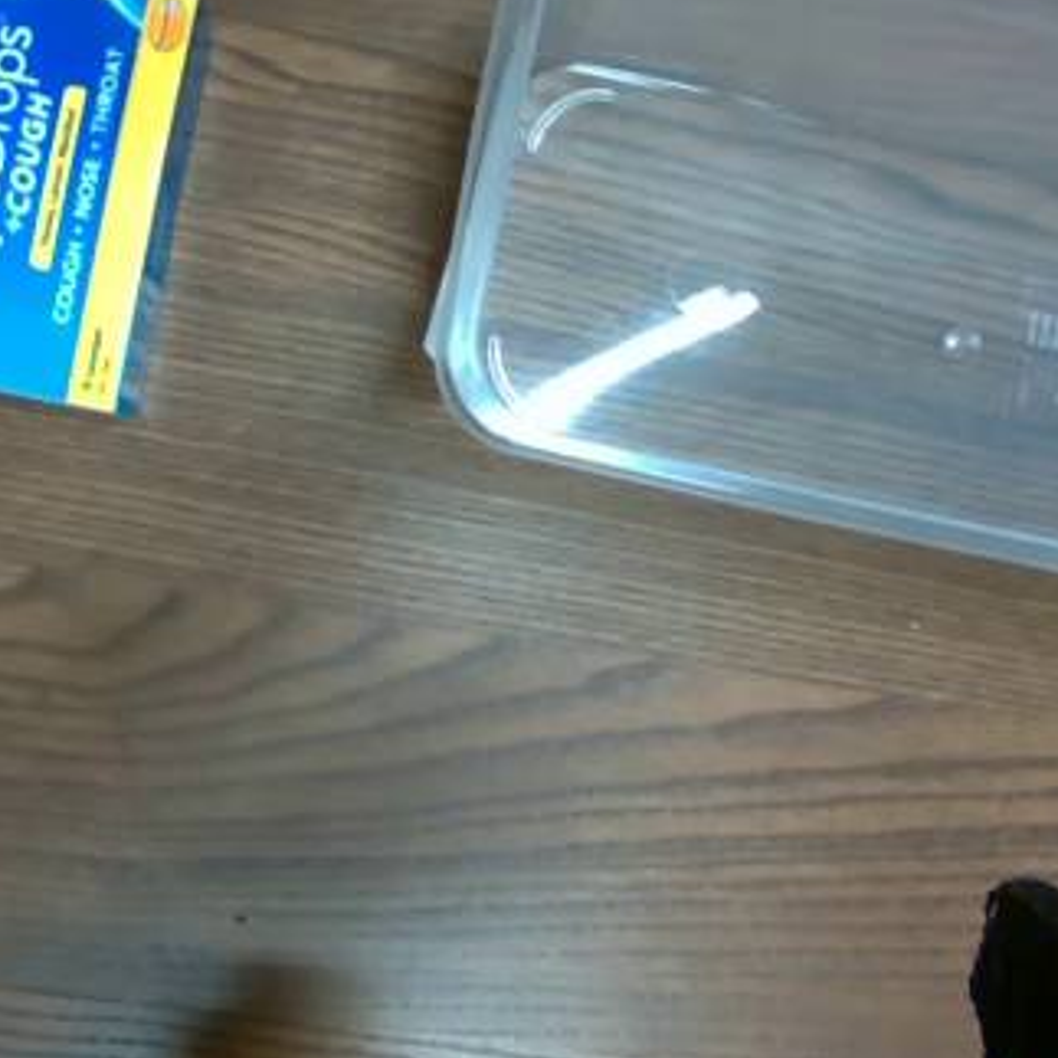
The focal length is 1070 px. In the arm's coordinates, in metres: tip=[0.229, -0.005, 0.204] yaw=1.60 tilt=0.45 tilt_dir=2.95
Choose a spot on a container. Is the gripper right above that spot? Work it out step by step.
Container: at (981, 247)
Where the gripper would land: (382, 646)
Error right in the image ~ 0.183 m
Error up in the image ~ 0.122 m
Image right, in the arm's axes = (cos(yaw), sin(yaw)) = (cos(1.60), sin(1.60)) = (-0.029, 1.000)
Image up, in the arm's axes = (-sin(yaw), cos(yaw)) = (-1.000, -0.029)
Move = error right * image right + error up * image up = 0.183 * (-0.029, 1.000) + 0.122 * (-1.000, -0.029) = (-0.127, 0.179) m
New position = tip + move = (0.229, -0.005) + (-0.127, 0.179) = (0.102, 0.174) m
Length of the move = sqrt((-0.127)**2 + 0.179**2) = 0.219 m
Lined up (within 0.02 m)? 0.219 >= 0.02, so no
